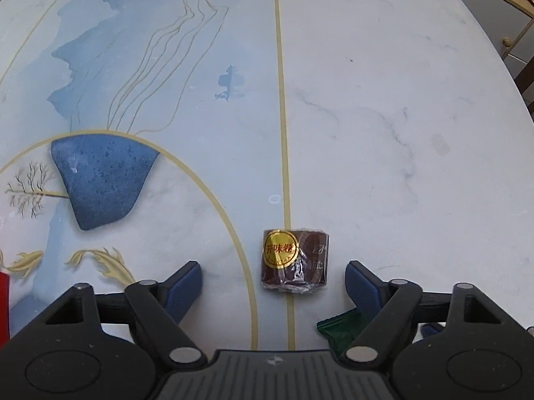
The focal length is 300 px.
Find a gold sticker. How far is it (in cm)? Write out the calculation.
Location: (281, 249)
Opposite edges: (281, 230), (281, 268)
Span in the image = 268 − 230 = 38 px
Actual span ≈ 1.9 cm
Depth = focal length × actual span ÷ span in the image = 300 × 1.9 ÷ 38 = 15.0 cm
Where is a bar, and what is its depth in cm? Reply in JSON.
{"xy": [338, 328], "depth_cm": 14.6}
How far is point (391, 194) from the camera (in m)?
0.192
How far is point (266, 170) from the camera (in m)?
0.189
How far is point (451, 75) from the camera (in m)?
0.254
